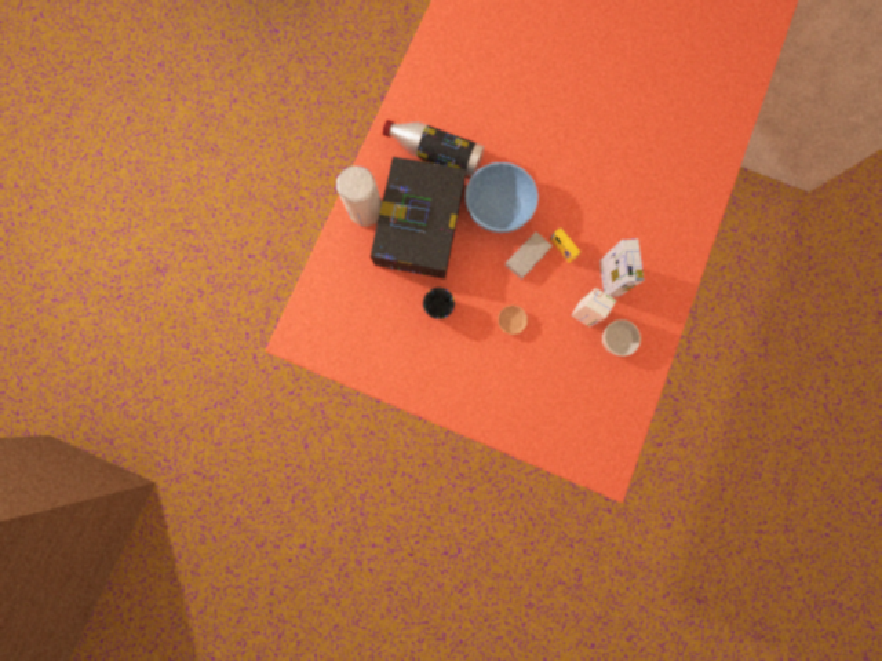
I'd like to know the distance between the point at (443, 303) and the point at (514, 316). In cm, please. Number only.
13

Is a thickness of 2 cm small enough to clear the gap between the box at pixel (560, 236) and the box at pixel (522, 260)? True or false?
False.

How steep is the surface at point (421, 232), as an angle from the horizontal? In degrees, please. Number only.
0

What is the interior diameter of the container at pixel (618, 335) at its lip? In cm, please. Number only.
6

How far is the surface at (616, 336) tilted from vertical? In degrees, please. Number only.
90

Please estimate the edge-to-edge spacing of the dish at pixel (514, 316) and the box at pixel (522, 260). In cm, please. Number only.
5

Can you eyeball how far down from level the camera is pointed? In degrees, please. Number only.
81

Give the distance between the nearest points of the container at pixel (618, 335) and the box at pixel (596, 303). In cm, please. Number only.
2

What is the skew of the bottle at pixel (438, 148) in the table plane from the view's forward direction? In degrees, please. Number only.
68

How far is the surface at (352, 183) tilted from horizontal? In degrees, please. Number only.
0

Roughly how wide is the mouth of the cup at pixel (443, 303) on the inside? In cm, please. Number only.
5

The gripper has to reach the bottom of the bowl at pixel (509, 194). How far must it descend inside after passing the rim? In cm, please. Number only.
4

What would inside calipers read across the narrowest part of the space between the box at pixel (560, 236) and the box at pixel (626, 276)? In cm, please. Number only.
4

